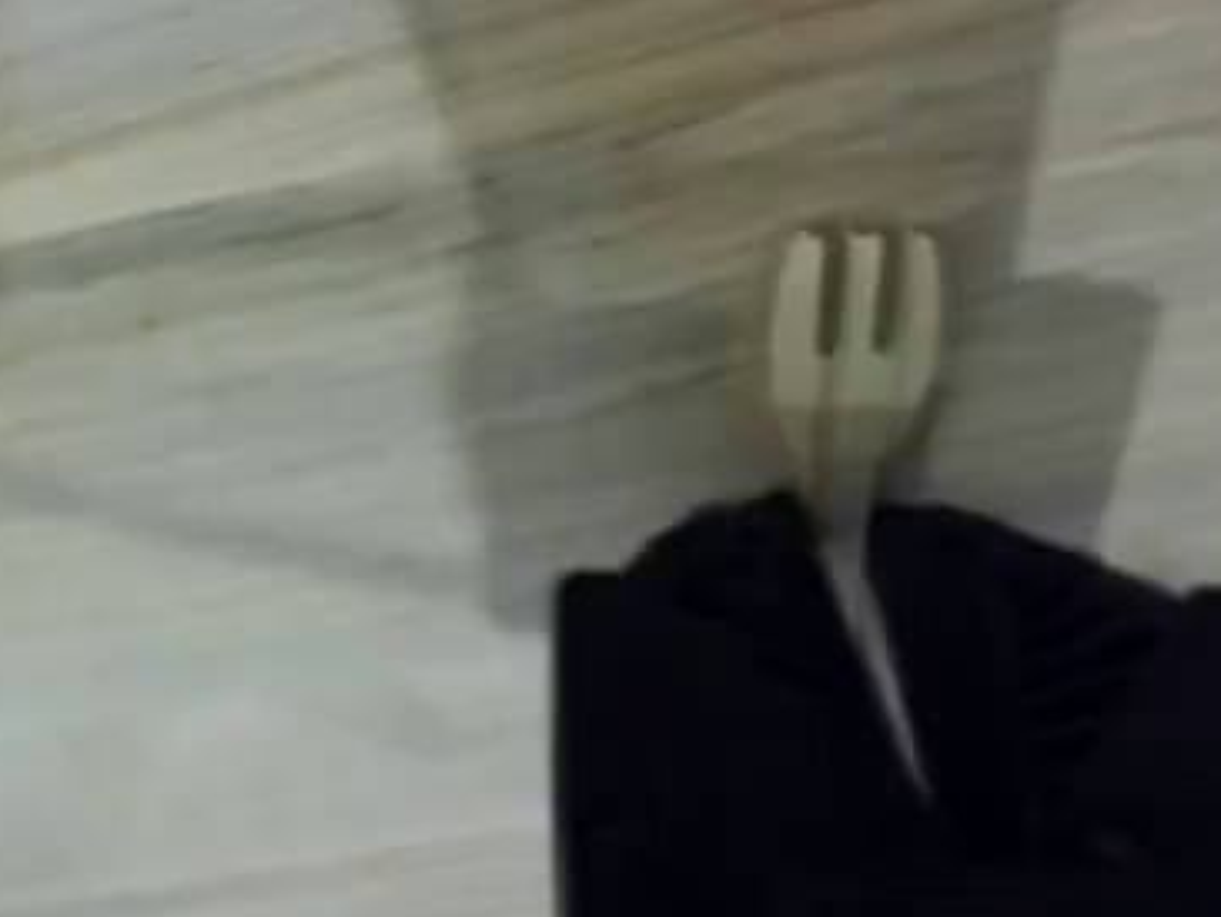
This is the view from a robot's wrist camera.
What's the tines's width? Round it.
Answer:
about 1 inch
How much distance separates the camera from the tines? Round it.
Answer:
about 7 inches
